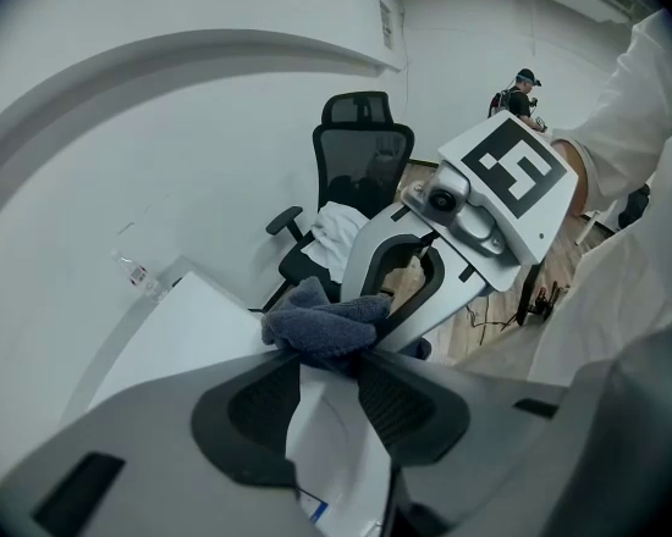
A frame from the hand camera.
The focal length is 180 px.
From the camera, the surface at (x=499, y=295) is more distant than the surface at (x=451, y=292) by 41.5 inches.
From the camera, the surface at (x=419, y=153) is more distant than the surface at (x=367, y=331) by 94.1 inches.
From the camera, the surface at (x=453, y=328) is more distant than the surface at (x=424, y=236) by 36.7 inches.
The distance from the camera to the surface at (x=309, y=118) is 38.9 inches.
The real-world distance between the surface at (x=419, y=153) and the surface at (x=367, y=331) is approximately 129.7 inches.
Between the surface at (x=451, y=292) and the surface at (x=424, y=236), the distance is 1.8 inches.
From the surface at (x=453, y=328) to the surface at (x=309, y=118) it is 65.2 inches.
